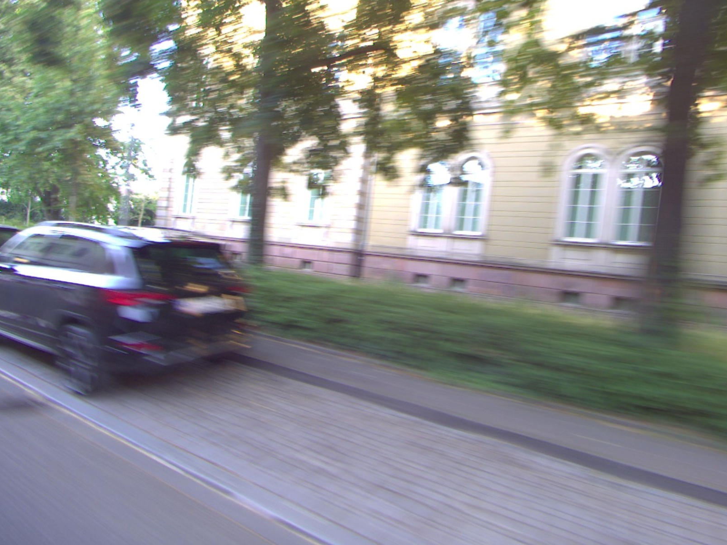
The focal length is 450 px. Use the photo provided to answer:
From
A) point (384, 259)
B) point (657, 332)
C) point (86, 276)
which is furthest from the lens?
point (384, 259)

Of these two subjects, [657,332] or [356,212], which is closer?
[657,332]

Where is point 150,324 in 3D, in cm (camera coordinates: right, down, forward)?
(-198, 47, 434)

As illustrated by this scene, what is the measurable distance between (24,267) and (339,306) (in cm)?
370

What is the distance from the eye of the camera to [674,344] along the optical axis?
445 centimetres

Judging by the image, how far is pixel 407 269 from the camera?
65.9 ft

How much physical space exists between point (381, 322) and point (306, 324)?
129 centimetres

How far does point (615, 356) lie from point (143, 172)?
3143 centimetres

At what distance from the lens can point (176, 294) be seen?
181 inches

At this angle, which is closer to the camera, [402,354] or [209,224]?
[402,354]

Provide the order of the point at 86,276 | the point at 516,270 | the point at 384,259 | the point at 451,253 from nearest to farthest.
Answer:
the point at 86,276 → the point at 516,270 → the point at 451,253 → the point at 384,259

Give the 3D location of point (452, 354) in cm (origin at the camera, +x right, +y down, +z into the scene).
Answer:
(112, 99, 552)

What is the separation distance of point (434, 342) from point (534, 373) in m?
1.45

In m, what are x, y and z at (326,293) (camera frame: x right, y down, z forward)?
(-0.54, 0.30, 6.81)

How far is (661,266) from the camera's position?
16.5ft

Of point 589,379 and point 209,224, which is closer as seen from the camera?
point 589,379

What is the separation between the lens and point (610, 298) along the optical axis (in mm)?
15460

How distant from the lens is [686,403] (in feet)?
13.2

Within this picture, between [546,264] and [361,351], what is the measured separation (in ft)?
42.0

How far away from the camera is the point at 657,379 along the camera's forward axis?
4.24 meters

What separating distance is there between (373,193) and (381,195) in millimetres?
467

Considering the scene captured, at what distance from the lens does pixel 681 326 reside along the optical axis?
4.85 meters

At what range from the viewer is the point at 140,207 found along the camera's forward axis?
4569 centimetres
